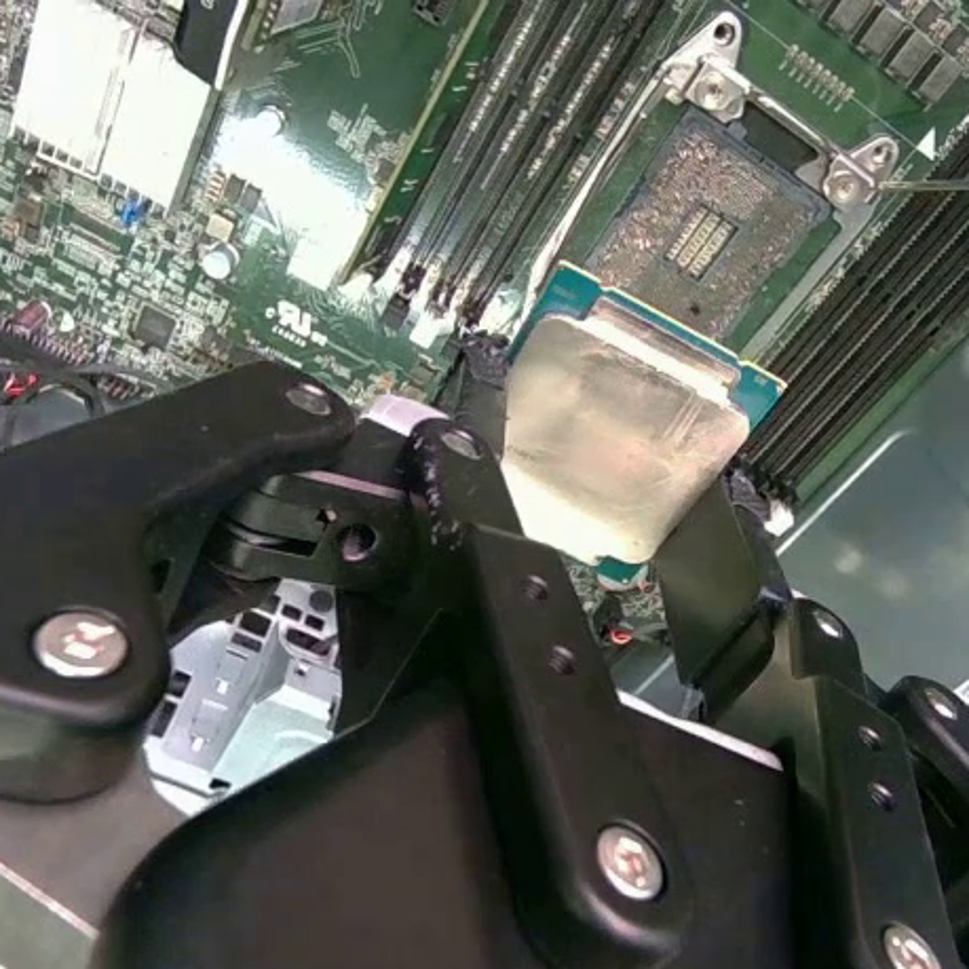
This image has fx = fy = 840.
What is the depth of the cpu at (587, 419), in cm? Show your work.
Actual size ≈ 4.1 cm
Edge pixels: (506, 374), (706, 485)
Size in the image = √((706 − 506)² + (485 − 374)²) = 229 px
Depth = focal length × actual size / size in the image = 840 × 4.1 / 229 = 15.0 cm
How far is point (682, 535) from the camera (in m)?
0.15
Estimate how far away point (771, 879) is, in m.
0.08
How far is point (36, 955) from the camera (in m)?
0.06
